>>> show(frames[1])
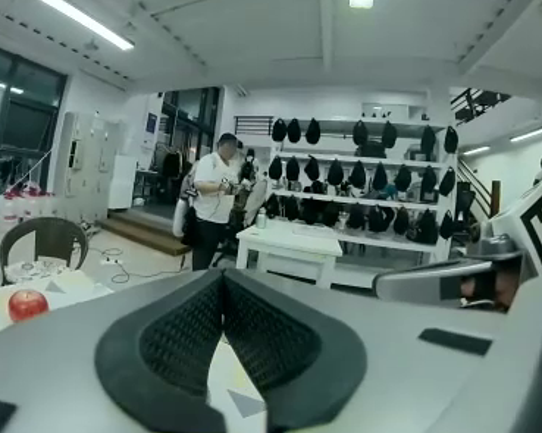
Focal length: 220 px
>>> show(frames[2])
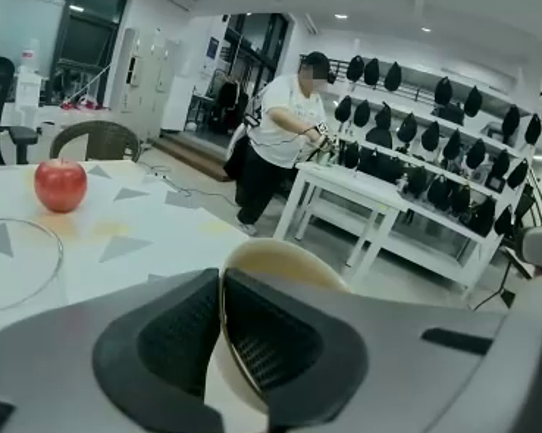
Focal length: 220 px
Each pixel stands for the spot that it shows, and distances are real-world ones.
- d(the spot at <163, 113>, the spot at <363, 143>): 3.18 meters
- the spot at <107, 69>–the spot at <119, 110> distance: 0.90 meters
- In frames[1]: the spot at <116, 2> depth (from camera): 1.14 meters
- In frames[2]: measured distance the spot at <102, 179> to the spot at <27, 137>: 0.40 meters
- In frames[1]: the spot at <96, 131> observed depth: 2.60 meters
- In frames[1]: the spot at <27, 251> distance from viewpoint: 1.61 meters
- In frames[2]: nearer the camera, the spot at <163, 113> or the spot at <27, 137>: The spot at <27, 137>
